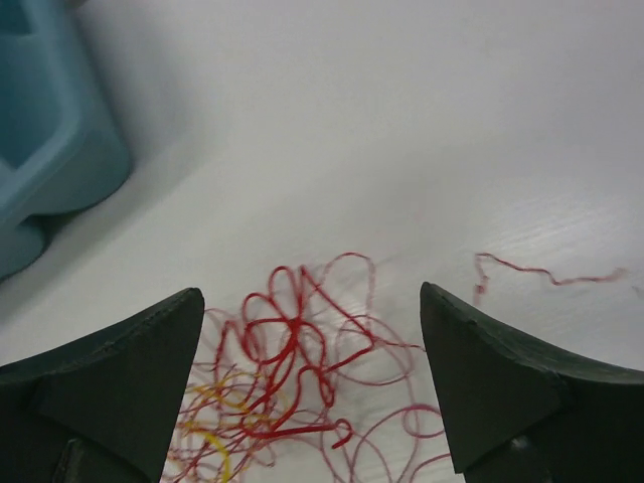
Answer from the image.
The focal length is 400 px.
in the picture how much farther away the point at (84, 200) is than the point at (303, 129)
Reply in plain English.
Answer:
Depth difference is 5 centimetres.
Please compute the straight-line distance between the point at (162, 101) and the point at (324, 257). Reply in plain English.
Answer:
22 centimetres or so.
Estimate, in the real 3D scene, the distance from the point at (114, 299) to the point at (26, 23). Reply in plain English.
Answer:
It's about 32 centimetres.
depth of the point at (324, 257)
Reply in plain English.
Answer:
I'd say 28 centimetres.
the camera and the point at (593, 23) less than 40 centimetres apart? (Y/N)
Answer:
Y.
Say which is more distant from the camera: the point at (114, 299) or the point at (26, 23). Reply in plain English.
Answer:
The point at (26, 23) is the more distant one.
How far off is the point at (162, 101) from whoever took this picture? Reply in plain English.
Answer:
Around 36 centimetres.
